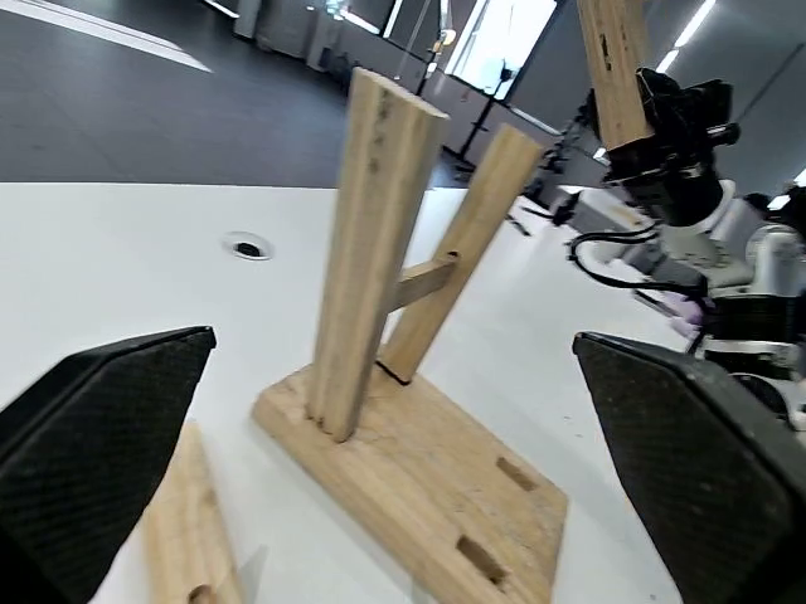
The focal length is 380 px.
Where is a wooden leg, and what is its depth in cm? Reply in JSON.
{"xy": [501, 175], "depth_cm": 25.2}
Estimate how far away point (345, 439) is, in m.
0.26
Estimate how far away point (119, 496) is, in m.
0.07
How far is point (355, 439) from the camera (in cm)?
27.1
